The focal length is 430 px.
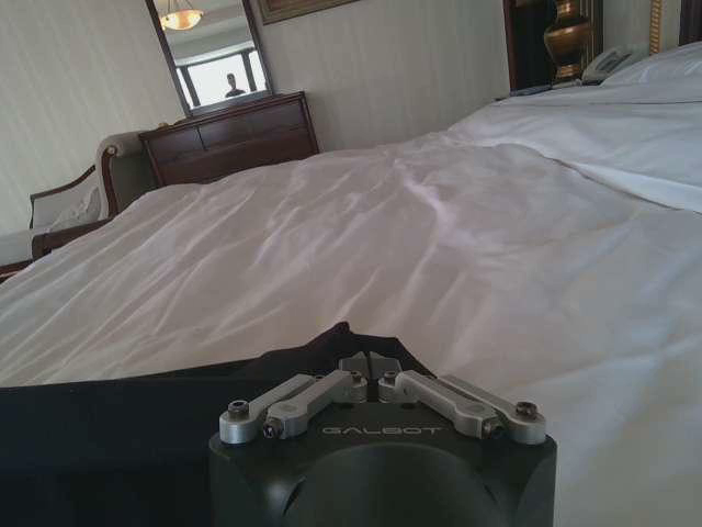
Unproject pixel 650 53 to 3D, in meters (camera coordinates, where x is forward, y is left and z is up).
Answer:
(1.824, -1.302, 0.917)

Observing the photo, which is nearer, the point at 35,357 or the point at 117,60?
the point at 35,357

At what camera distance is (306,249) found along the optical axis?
1.972 ft

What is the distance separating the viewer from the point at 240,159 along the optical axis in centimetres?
298.2

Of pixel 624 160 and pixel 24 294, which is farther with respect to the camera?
pixel 24 294

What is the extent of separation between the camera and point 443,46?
127.21 inches

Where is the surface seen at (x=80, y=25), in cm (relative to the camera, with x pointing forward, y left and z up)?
(305.7, 190.5, 173.6)

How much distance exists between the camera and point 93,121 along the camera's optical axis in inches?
129.55

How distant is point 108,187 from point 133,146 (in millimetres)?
325

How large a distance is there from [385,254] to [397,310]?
141mm

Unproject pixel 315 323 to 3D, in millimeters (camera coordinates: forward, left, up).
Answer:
(421, 30, -54)

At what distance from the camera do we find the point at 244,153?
2.966m

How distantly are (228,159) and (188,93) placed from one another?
71.4 cm

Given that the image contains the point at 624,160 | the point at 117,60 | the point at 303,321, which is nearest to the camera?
the point at 303,321

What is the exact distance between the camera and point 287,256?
1.970ft

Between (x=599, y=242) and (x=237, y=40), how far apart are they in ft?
10.893

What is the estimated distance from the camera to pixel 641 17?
1.894 meters

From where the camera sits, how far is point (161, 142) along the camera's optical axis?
2.911m

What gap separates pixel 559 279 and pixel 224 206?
812 millimetres

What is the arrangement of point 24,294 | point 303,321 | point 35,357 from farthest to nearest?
1. point 24,294
2. point 35,357
3. point 303,321

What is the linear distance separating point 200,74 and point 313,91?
84.5 cm

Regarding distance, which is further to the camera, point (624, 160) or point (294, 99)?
point (294, 99)

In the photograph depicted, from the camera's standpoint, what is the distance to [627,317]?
31.2 cm
